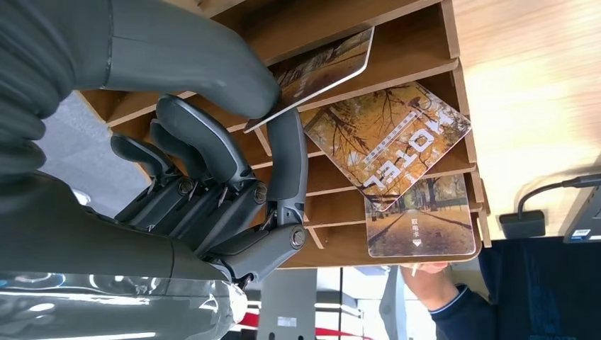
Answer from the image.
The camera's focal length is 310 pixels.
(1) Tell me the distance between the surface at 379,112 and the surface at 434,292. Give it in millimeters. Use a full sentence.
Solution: The real-world distance between the surface at 379,112 and the surface at 434,292 is approximately 519 millimeters.
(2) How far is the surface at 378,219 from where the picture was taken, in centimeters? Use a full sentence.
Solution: The camera is separated from the surface at 378,219 by 17.5 centimeters.
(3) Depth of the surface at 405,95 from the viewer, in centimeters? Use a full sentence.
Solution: In camera coordinates, the surface at 405,95 has a depth of 14.6 centimeters.
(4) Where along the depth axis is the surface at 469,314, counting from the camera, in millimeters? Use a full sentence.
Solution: The z-distance from the camera to the surface at 469,314 is 564 millimeters.
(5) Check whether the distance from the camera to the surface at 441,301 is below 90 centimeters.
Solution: yes
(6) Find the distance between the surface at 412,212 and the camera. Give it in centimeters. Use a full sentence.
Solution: From the viewpoint of this photo, the surface at 412,212 is 16.8 centimeters away.
